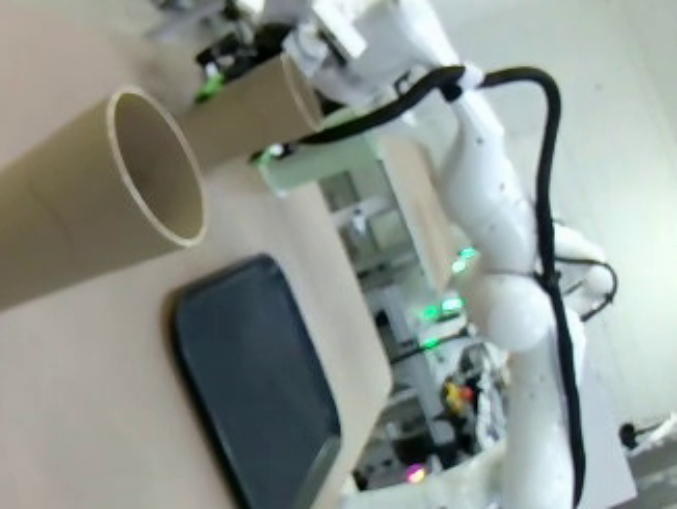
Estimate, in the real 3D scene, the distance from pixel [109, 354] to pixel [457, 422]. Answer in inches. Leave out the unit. 86
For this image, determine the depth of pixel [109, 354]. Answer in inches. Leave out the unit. 22
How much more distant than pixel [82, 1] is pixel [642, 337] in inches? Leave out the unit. 105
